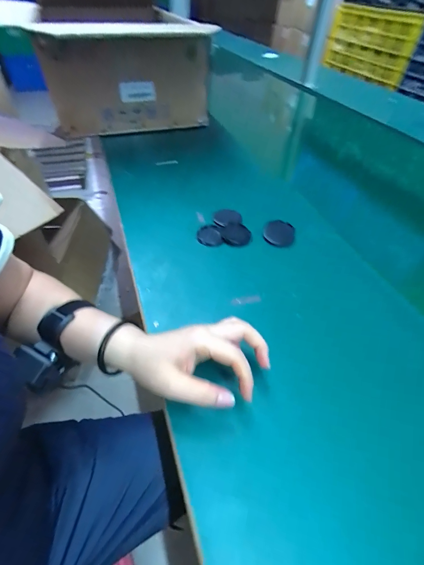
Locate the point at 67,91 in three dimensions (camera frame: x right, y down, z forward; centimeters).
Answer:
(-34.0, -44.9, 66.1)

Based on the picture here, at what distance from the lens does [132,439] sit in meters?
0.420

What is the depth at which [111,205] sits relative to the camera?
1.879 meters

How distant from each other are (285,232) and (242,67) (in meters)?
1.718

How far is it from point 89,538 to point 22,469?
12.1 centimetres

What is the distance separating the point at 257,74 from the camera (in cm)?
157.2

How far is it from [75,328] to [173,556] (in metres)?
0.780

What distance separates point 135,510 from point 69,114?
0.803m

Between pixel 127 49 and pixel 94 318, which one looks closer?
pixel 94 318

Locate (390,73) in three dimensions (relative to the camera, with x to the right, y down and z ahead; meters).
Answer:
(1.140, -1.334, 1.791)

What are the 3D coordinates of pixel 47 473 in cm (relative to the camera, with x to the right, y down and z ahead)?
(-20.1, 23.3, 34.3)

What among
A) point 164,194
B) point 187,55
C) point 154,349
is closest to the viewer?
point 154,349

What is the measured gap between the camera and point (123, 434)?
1.398 ft

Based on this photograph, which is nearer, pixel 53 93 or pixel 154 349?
pixel 154 349

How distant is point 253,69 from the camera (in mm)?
1596

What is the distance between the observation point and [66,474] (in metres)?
0.349

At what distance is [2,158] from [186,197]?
37.5 centimetres

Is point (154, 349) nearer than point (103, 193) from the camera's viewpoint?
Yes

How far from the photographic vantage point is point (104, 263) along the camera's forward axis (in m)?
1.217

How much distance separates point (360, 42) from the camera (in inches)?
78.37

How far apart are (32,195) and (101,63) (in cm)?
38.9

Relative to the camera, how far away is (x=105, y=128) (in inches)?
28.63

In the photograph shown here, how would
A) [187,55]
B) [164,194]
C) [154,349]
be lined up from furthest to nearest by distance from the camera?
[187,55]
[164,194]
[154,349]
